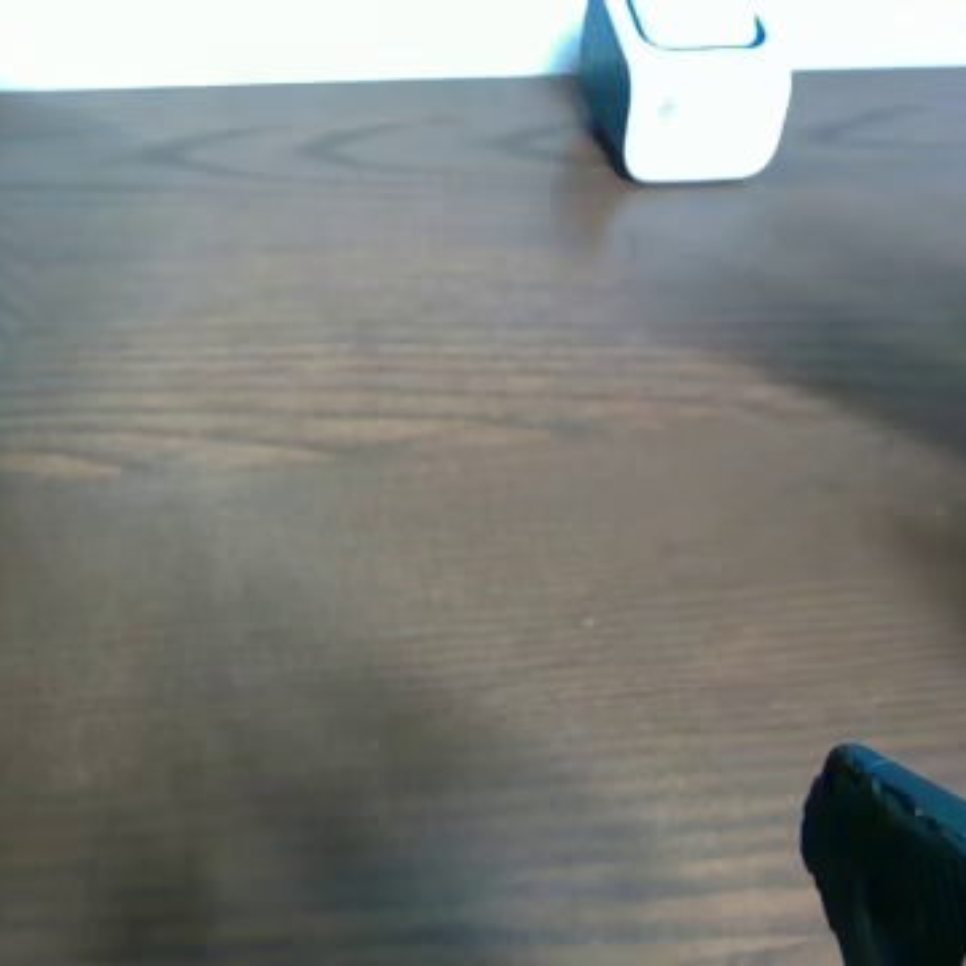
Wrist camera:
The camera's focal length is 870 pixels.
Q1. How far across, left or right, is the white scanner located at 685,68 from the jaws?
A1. Right by 14.8 cm

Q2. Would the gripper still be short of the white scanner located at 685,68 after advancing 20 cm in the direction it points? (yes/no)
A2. Yes

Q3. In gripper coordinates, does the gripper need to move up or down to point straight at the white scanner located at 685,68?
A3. Up

